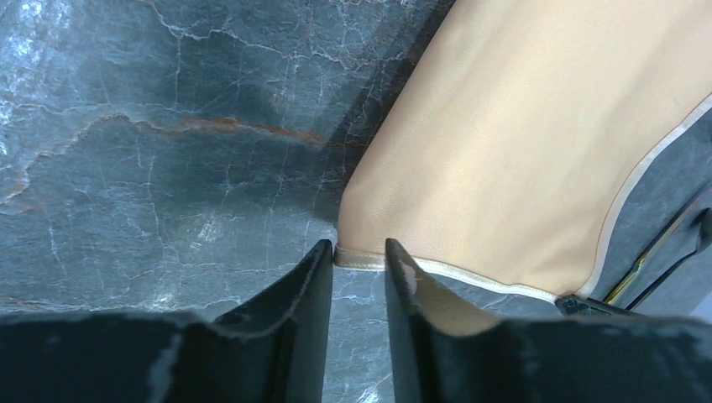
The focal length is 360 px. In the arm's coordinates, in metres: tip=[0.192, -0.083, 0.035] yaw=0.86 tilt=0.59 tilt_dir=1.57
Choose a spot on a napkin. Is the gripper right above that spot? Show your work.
Napkin: at (520, 143)
Spot straight below the gripper: (342, 230)
Error right in the image ≈ 0.114 m
Error up in the image ≈ 0.019 m
Image right, in the arm's axes = (cos(yaw), sin(yaw)) = (cos(0.86), sin(0.86)) = (0.652, 0.758)
Image up, in the arm's axes = (-sin(yaw), cos(yaw)) = (-0.758, 0.652)
Move = error right · image right + error up · image up = 0.114 · (0.652, 0.758) + 0.019 · (-0.758, 0.652) = (0.060, 0.099) m
Target = tip + move = (0.192, -0.083) + (0.060, 0.099) = (0.252, 0.016) m
Length of the move = √(0.060² + 0.099²) = 0.116 m
Lined up (within 0.02 m)? 0.116 ≥ 0.02, so no
